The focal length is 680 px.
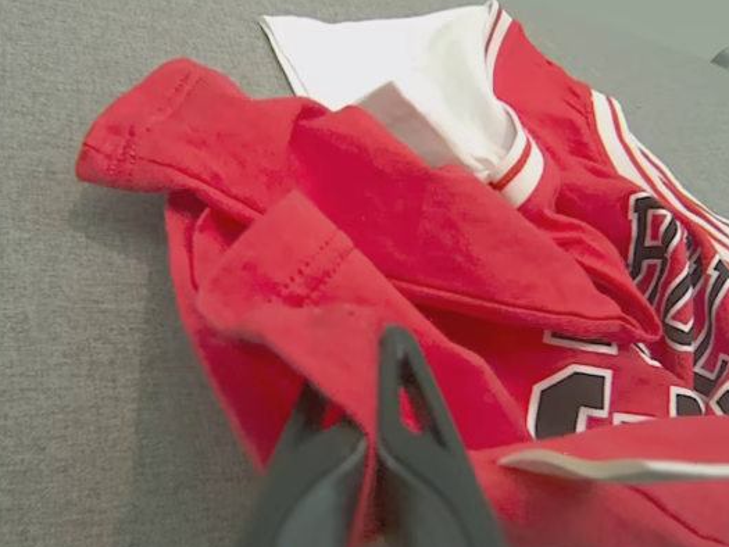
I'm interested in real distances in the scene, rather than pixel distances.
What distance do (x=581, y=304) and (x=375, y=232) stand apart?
7.1 centimetres

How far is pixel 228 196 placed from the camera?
0.188 metres

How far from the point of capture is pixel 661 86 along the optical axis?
0.520 meters

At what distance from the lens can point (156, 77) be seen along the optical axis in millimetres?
205

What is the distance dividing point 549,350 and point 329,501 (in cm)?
17.0

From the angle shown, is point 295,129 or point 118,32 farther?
point 118,32

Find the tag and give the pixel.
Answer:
(633, 468)

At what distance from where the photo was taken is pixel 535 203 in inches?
9.61

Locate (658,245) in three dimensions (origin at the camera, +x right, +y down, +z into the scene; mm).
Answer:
(114, -11, 266)

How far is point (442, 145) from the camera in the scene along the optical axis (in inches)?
9.49

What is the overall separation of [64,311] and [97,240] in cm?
2.6

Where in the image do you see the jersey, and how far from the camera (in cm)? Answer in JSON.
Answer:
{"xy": [564, 290], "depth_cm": 21.6}

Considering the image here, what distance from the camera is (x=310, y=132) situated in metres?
0.204

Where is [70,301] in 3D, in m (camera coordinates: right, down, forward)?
(-0.080, 0.008, 0.179)

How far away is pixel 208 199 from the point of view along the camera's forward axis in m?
0.186

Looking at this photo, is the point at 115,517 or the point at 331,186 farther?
the point at 331,186

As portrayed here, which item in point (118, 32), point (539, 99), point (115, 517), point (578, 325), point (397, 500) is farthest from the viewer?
point (539, 99)

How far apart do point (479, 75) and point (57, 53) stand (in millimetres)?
160

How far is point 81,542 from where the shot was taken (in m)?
0.149
